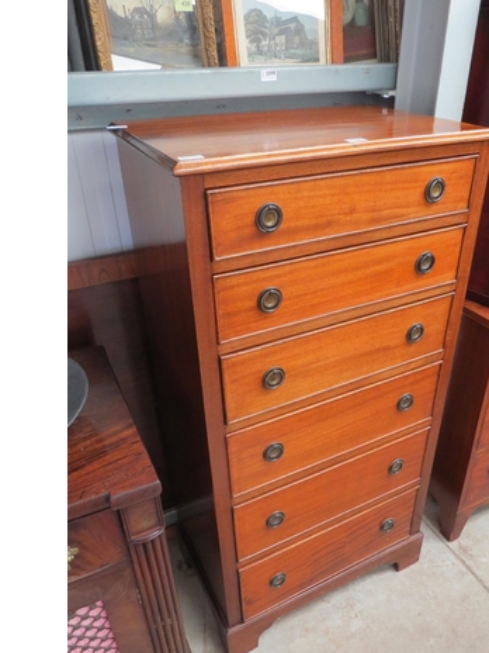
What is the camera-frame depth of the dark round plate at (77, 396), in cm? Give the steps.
Edges: (70, 357), (70, 426)
Actual size parallel to the image plane: about 12.4 cm
Apparent size = 426 - 357 = 69 px
Focal length: about 530 px
Distance = focal length * actual size / apparent size = 530 * 12.4 / 69 = 95.2 cm
